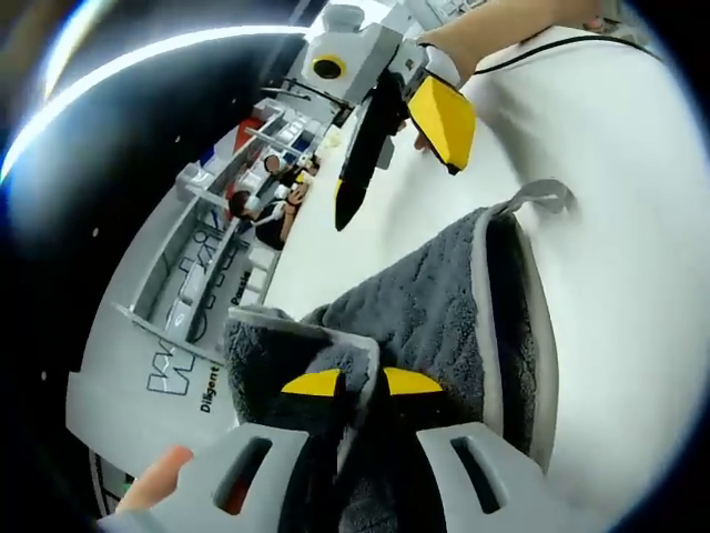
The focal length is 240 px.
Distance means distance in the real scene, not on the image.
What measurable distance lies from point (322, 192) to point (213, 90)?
3255mm

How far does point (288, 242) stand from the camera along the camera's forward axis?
1.050m

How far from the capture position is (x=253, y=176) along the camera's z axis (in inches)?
105.39

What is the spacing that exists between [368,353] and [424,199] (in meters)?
0.135

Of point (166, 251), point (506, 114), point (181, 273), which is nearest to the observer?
point (506, 114)

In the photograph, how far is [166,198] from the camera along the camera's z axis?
2.310m

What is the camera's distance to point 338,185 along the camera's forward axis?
0.655 ft

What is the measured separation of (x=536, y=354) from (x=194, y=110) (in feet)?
11.958

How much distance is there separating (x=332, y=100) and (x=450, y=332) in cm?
218.4

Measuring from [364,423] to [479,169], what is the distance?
16.9 cm

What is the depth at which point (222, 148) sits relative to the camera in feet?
10.483

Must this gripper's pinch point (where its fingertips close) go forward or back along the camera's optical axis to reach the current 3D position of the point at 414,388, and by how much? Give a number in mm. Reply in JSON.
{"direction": "back", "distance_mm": 42}

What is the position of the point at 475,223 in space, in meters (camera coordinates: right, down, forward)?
(0.047, -0.017, 0.086)

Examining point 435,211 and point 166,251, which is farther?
point 166,251

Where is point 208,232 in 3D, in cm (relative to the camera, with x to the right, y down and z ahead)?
(-191.7, -42.4, 252.1)

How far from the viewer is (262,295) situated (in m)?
2.166

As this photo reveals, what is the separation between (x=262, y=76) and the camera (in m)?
3.172

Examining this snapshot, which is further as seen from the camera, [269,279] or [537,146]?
[269,279]

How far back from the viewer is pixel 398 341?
11.9 centimetres

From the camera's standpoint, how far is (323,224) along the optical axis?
51.4 cm

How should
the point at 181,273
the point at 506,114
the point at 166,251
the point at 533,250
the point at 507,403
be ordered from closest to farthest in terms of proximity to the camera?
the point at 507,403, the point at 533,250, the point at 506,114, the point at 166,251, the point at 181,273

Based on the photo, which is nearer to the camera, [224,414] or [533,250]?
[533,250]

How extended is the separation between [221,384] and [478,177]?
8.682ft

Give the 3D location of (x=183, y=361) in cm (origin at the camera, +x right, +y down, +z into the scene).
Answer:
(-179.8, 97.7, 176.1)

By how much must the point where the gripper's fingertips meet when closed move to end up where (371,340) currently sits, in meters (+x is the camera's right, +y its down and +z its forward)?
(0.010, -0.007, 0.010)

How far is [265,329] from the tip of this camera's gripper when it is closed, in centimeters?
5.9

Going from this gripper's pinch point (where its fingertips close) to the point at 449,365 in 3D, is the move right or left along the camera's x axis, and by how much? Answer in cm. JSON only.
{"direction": "right", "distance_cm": 3.6}
